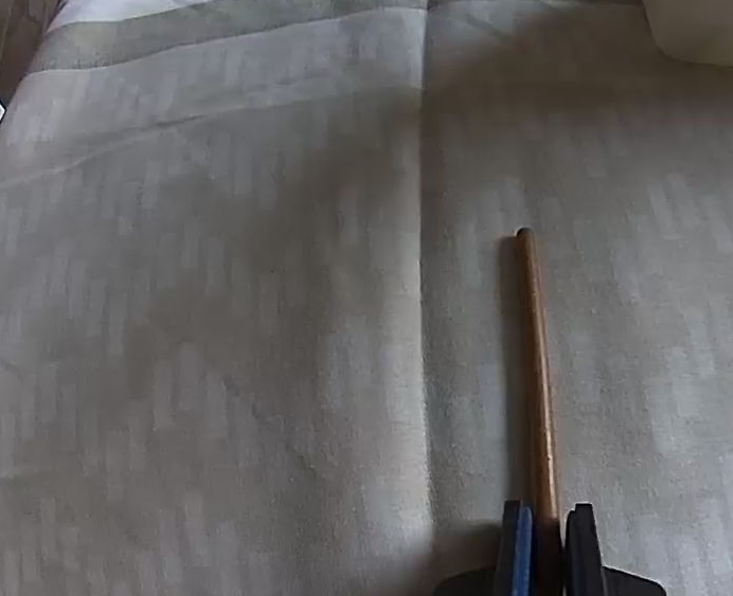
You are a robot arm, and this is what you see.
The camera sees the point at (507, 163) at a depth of 6.2 in.
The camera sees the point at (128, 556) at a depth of 5.2 in.
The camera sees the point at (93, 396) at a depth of 5.9 in.
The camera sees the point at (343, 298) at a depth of 5.9 in.
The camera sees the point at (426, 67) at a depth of 7.0 in.
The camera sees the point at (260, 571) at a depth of 5.0 in.
